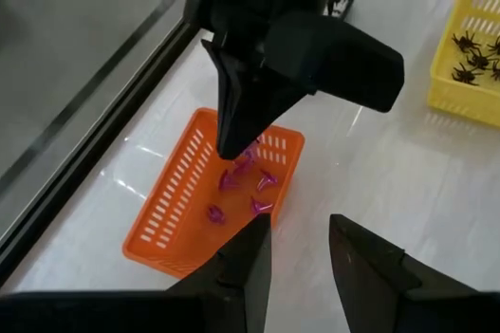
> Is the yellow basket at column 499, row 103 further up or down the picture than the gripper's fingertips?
Up
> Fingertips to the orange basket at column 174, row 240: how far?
Roughly 0.23 m
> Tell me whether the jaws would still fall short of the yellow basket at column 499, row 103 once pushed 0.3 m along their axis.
No
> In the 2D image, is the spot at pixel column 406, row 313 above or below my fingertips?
Below
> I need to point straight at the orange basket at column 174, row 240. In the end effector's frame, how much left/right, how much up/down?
Left by 0.11 m / down by 0.11 m
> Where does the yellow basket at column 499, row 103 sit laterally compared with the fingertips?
Right by 0.20 m
